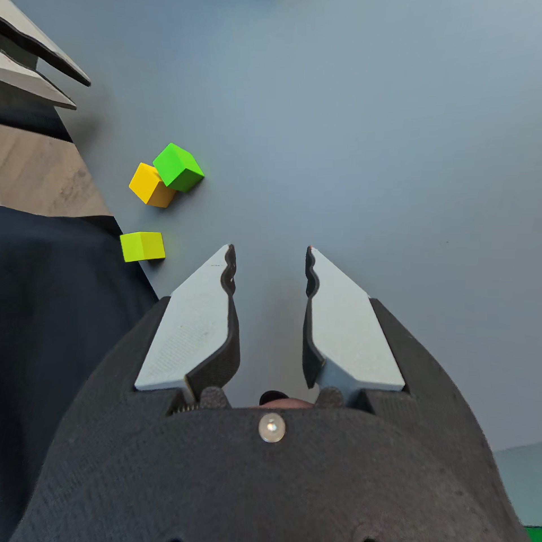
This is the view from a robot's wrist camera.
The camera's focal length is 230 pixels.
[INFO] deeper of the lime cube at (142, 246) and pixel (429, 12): The lime cube at (142, 246).
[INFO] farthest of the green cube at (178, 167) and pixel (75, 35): Pixel (75, 35).
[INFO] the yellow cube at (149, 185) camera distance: 196 mm.
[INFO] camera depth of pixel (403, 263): 164 mm.
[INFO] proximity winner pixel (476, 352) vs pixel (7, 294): Pixel (476, 352).
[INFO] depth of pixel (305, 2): 161 mm.
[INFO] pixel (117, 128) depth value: 229 mm.
